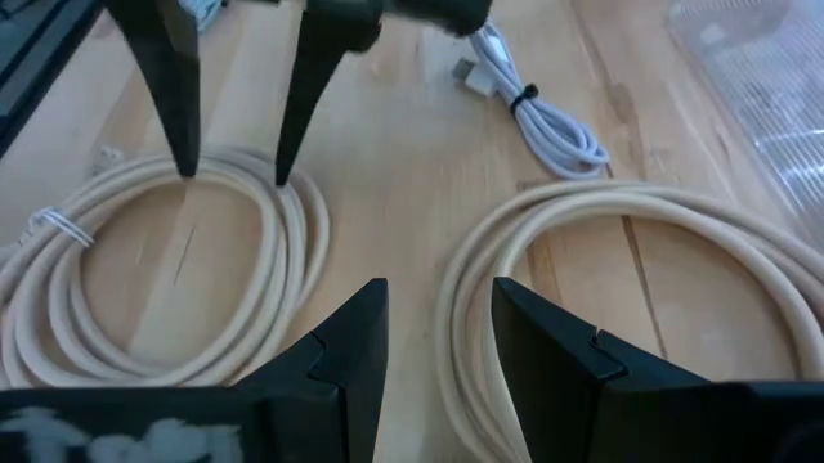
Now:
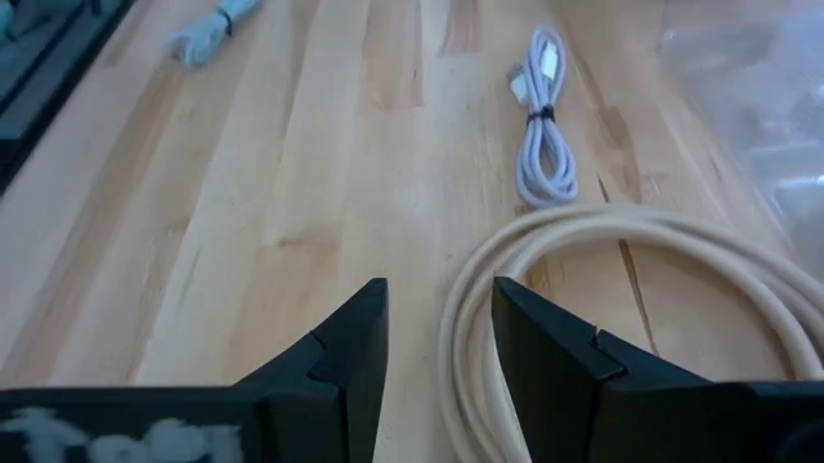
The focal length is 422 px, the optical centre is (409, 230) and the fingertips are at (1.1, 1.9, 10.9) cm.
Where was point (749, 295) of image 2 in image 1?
[753, 270]
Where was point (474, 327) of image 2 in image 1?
[473, 303]
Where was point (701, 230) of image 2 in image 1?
[705, 206]
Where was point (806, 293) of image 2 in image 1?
[811, 268]
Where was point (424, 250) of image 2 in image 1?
[423, 222]
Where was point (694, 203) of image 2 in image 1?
[699, 178]
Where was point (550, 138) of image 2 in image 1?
[550, 115]
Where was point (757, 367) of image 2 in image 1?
[759, 345]
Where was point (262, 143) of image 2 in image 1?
[259, 115]
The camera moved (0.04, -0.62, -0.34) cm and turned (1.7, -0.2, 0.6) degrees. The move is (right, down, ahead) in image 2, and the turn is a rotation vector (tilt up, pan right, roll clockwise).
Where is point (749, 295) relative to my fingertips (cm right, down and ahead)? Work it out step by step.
In image 1: (753, 270)
Lens distortion: small
Without the rotation = (753, 270) rotated by (-1.7, 0.2, -0.6) degrees = (757, 279)
Parallax in y = 279 - 295 = -16 px
Pixels from centre = 279 - 230 = 49 px
Depth = (focal length · move down - pixels from centre · move ahead) / parallax = (422 · (-0.62) - 49 · (-0.34)) / (-16) = (-261.64 - (-16.66)) / (-16) = -244.98 / (-16) = 15.3 cm
Right of the camera ≈ 12.6 cm
Down from the camera ≈ 2.4 cm
Offset = (right, down, depth) - fingertips = (12.6, 2.4, 15.3) - (1.1, 1.9, 10.9) = (11.5, 0.5, 4.4) cm
Would the fingertips close on that exact spot? no
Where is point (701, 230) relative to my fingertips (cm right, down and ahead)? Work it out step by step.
In image 1: (705, 206)
Lens distortion: small
Without the rotation = (705, 206) rotated by (-1.7, 0.2, -0.6) degrees = (707, 215)
Parallax in y = 215 - 230 = -15 px
Pixels from centre = 215 - 230 = -15 px
Depth = (focal length · move down - pixels from centre · move ahead) / parallax = (422 · (-0.62) - (-15) · (-0.34)) / (-15) = (-261.64 - 5.1) / (-15) = -266.74 / (-15) = 17.8 cm
Right of the camera ≈ 12.5 cm
Down from the camera ≈ 0.0 cm
Offset = (right, down, depth) - fingertips = (12.5, 0.0, 17.8) - (1.1, 1.9, 10.9) = (11.4, -1.9, 6.9) cm
Would the fingertips close on that exact spot? no
